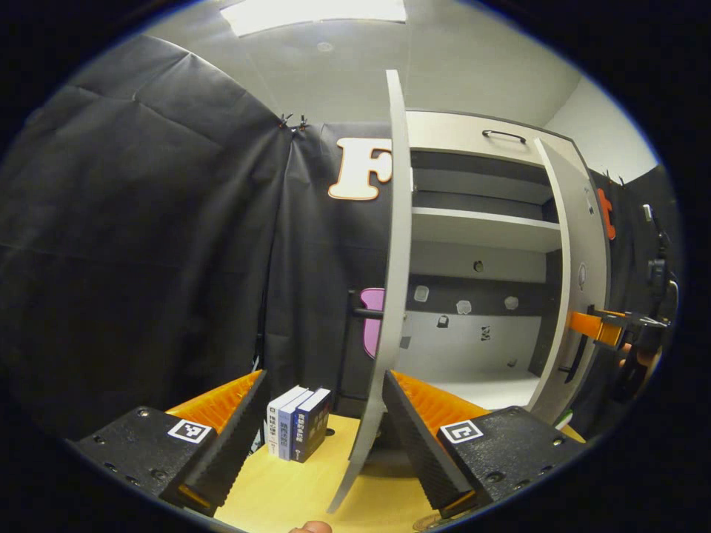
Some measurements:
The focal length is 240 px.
lens-to-cabinet at [484, 221] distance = 44 centimetres
the spot at [344, 146] distance from lens = 76 centimetres
deeper of the spot at [490, 303] and the spot at [393, 125] = The spot at [490, 303]
